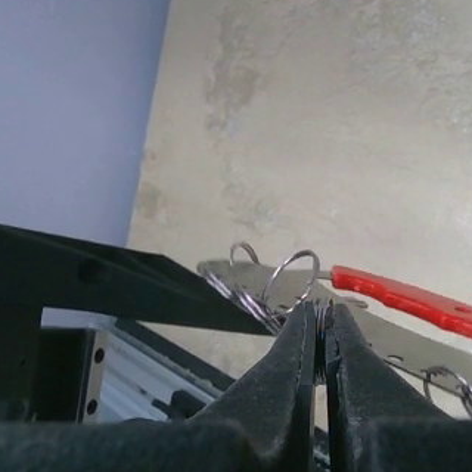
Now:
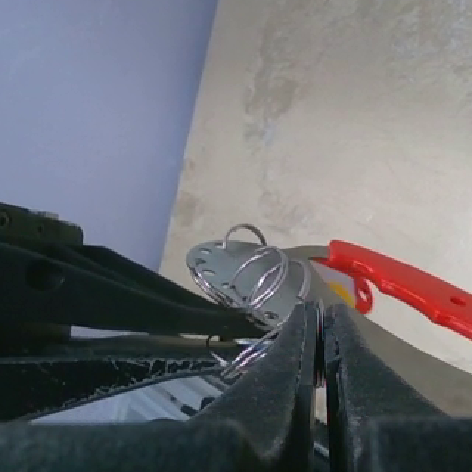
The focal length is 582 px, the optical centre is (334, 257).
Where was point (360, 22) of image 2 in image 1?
[321, 12]
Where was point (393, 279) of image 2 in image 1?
moved
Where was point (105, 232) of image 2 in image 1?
[66, 223]
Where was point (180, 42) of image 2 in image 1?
[135, 28]
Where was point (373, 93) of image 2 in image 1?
[336, 86]
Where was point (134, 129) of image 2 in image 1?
[91, 120]
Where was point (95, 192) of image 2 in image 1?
[53, 187]
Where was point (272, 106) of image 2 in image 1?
[233, 97]
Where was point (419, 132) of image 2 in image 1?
[382, 126]
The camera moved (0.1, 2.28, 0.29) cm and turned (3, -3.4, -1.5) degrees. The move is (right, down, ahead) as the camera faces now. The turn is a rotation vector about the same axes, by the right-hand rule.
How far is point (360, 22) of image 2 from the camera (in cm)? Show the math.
Same point in image 1: (321, 12)
Lens distortion: small
With the camera's turn undone = (321, 12) rotated by (-3, 3.4, 1.5) degrees = (361, 47)
Parallax in y = 47 - 22 = 25 px
Pixels from centre = 47 - 257 = -210 px
Depth = (focal length * move down - pixels from centre * move ahead) / parallax = (582 * 2.28 - (-210) * 0.29) / 25 = (1326.96 - (-60.9)) / 25 = 1387.86 / 25 = 55.5 cm
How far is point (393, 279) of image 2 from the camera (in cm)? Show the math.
Same point in image 1: it moved, so can't triangulate
Estimated depth ~ 21.6 cm
